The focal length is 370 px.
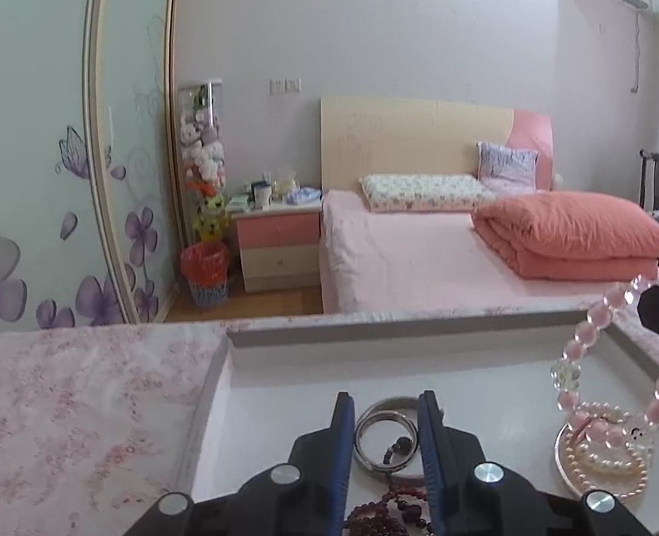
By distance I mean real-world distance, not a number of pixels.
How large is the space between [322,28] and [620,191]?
2.454m

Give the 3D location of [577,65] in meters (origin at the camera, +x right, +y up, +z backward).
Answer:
(1.614, 1.485, -1.865)

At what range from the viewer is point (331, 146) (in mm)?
2012

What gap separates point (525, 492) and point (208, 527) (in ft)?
0.223

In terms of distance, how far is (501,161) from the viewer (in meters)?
1.940

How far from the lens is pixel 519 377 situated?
0.245 meters

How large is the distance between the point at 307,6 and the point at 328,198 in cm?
116.8

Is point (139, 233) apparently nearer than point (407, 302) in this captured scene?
No

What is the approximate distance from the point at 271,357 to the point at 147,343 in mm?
140

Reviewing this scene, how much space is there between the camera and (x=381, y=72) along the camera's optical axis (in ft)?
6.322

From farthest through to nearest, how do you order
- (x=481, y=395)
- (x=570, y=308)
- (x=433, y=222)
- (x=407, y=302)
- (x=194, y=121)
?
(x=194, y=121)
(x=433, y=222)
(x=407, y=302)
(x=570, y=308)
(x=481, y=395)

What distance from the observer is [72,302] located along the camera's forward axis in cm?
106.0

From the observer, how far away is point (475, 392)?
0.770 feet

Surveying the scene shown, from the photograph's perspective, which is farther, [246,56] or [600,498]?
[246,56]

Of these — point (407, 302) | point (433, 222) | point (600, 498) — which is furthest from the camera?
point (433, 222)

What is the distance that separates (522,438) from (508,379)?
60 millimetres

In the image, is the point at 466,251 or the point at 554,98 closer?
the point at 466,251

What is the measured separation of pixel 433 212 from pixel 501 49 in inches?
49.43

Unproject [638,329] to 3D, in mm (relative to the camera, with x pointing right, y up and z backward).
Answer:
(323, -56, -288)

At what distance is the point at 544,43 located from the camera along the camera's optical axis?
1821 mm

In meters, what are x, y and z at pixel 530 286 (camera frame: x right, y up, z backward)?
(0.625, -0.046, -1.040)

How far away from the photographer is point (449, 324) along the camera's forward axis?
273 mm

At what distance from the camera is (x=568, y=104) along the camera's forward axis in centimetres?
198.0
